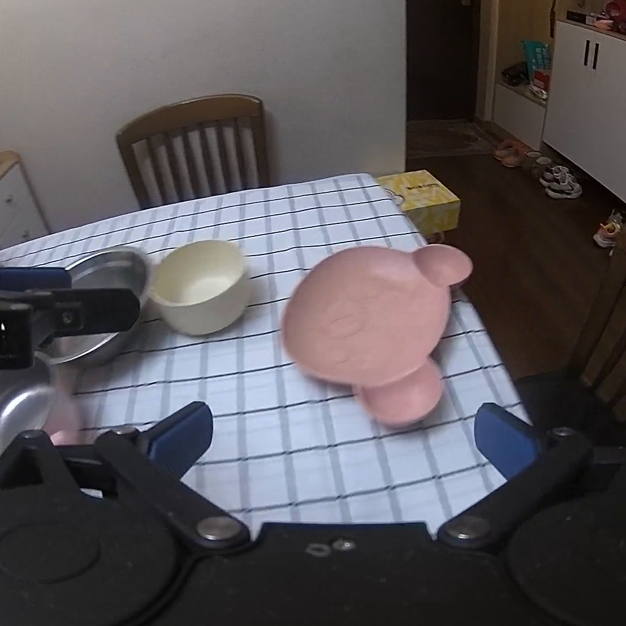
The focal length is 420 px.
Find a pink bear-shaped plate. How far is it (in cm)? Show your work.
Location: (365, 319)
Opposite edges: (288, 303), (438, 340)
Size in pixels = sqrt((438 - 288)^2 + (340 - 303)^2) = 154 px
Actual size: about 15.6 cm
Depth = focal length * actual size / size in pixels = 420 * 15.6 / 154 = 42.5 cm
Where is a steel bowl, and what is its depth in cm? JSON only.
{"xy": [116, 266], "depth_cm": 47.9}
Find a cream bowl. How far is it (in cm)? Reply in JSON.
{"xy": [201, 284], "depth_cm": 49.6}
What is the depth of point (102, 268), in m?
0.480
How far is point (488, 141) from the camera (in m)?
2.662
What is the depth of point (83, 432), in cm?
35.1
